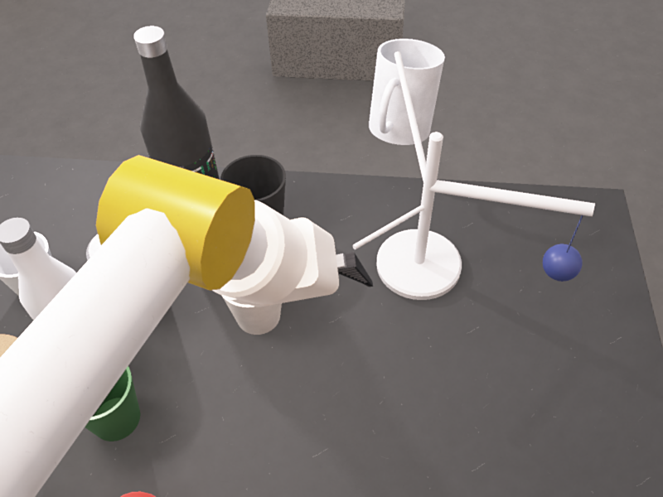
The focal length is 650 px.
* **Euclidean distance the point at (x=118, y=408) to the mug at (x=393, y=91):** 50.3 cm
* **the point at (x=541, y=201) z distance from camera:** 67.7 cm
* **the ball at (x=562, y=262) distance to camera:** 72.1 cm
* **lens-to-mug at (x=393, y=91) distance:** 83.6 cm
